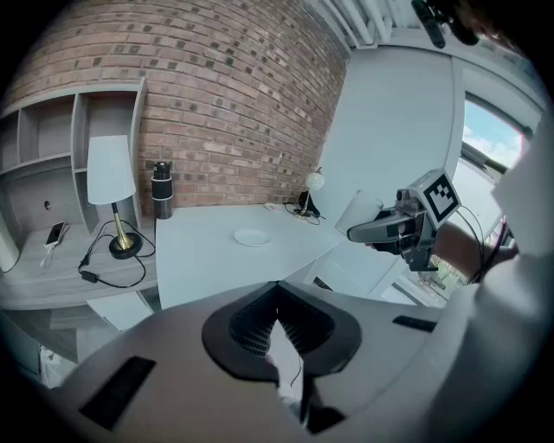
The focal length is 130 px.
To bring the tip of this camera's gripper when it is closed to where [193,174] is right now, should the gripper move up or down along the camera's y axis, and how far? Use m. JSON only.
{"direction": "up", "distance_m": 0.292}

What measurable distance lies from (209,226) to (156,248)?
25.8 centimetres

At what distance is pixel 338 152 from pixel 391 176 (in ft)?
1.77

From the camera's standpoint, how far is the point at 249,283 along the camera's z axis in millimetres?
379

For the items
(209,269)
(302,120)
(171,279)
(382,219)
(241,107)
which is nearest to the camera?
(382,219)

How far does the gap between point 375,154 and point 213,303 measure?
1382 millimetres

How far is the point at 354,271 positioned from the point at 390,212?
3.920 feet

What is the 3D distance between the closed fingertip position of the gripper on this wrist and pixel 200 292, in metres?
0.32

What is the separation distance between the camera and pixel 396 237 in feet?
0.49

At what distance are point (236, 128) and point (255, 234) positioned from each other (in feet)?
1.94

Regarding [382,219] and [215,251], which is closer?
[382,219]

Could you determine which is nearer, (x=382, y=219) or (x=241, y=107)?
(x=382, y=219)

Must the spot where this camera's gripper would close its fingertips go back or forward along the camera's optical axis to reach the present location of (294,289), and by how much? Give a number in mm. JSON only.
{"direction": "back", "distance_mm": 20}

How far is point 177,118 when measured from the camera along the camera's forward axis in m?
0.42

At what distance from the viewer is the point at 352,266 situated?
1.11 metres

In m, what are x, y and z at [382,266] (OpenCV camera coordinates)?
(0.935, 0.411, 0.921)

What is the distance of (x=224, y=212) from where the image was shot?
0.74m

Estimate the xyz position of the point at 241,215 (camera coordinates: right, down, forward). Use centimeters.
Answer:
(-20.3, -2.6, 77.8)

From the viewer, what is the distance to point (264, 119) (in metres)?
0.69

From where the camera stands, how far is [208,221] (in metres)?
0.61

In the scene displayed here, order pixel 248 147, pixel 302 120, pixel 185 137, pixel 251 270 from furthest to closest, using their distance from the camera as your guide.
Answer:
pixel 302 120 → pixel 248 147 → pixel 185 137 → pixel 251 270

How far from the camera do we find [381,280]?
91.8 cm

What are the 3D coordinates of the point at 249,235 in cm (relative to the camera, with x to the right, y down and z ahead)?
(-12.1, 7.8, 60.6)

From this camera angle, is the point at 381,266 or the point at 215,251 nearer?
the point at 215,251

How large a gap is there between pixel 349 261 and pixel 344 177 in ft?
2.66

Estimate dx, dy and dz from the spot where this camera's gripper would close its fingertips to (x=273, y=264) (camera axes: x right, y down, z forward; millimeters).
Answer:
(-17, 120, 375)

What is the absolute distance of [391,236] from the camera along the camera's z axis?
153 mm
